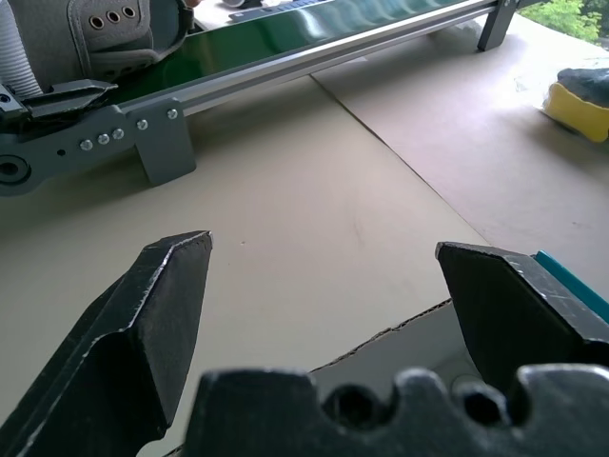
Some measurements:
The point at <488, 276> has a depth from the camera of 0.080 m.
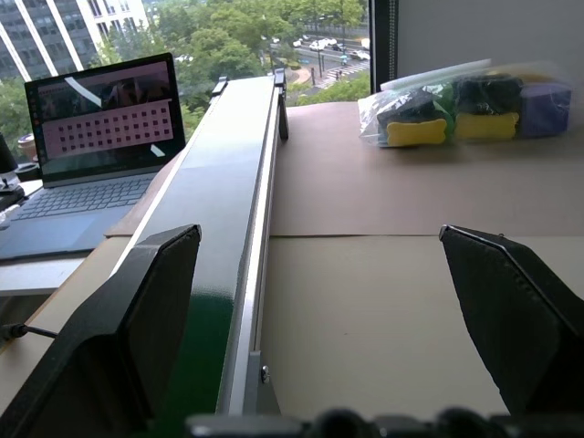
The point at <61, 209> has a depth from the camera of 0.633 m.
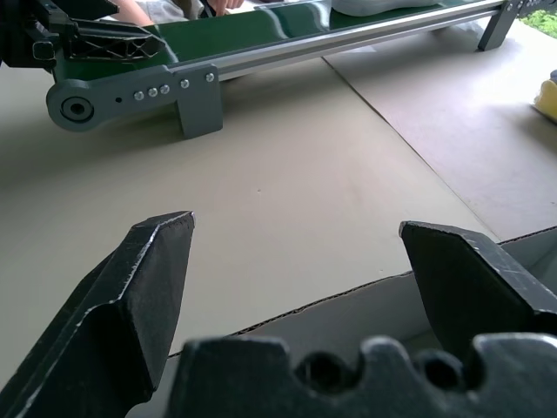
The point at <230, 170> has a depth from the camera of 0.308 m.
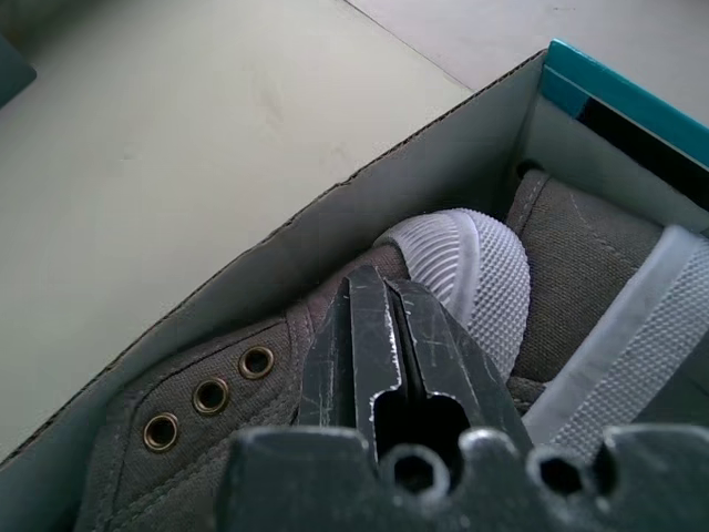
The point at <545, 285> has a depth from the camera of 0.104 m.
